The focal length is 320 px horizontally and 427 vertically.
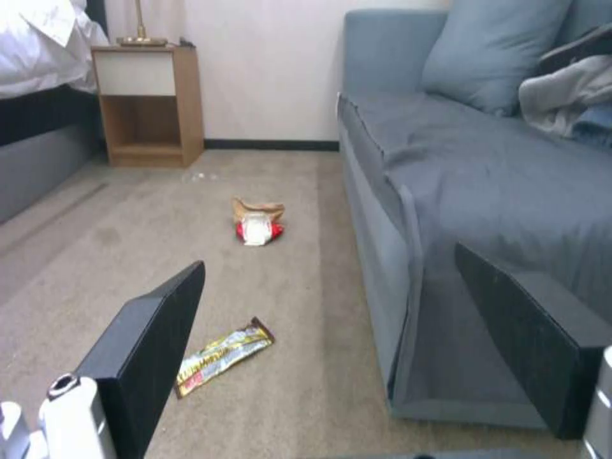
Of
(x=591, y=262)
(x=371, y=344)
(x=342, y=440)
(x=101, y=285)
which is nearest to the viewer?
(x=591, y=262)

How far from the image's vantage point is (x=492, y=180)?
462mm

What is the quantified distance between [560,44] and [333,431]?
1.075 m

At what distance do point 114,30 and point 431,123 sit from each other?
5.823 feet

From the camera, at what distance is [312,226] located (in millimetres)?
1120

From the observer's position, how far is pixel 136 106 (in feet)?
5.890

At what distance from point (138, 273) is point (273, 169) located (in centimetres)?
86.2

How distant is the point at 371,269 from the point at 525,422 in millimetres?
299

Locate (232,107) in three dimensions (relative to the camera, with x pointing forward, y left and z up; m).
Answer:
(1.847, 0.433, 0.525)

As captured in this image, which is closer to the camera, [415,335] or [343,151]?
[415,335]

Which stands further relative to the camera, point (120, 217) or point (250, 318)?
point (120, 217)

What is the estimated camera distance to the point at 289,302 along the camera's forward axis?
0.787m

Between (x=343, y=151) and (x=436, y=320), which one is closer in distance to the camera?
(x=436, y=320)

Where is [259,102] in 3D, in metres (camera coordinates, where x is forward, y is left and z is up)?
(1.838, 0.270, 0.544)

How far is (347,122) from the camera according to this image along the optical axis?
1074mm

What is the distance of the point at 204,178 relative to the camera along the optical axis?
4.921 ft

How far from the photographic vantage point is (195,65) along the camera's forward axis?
1721 mm

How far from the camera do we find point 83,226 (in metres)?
1.093

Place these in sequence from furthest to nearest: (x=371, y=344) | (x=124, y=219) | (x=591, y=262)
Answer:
(x=124, y=219)
(x=371, y=344)
(x=591, y=262)

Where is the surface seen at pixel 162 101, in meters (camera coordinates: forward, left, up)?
(1.789, 0.822, 0.535)

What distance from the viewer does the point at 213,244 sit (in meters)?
1.013

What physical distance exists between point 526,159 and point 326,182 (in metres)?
0.973

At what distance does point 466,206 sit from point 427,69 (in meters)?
1.242
